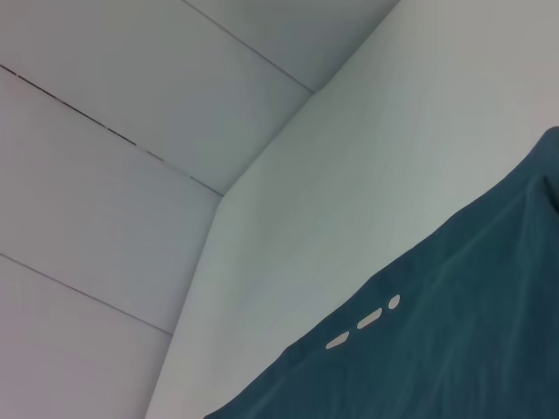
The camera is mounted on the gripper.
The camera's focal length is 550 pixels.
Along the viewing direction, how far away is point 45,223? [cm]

107.1

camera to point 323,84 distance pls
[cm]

106.2

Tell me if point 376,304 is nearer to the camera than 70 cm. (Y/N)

Y

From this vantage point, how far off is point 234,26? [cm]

100.5

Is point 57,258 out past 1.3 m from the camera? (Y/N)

N

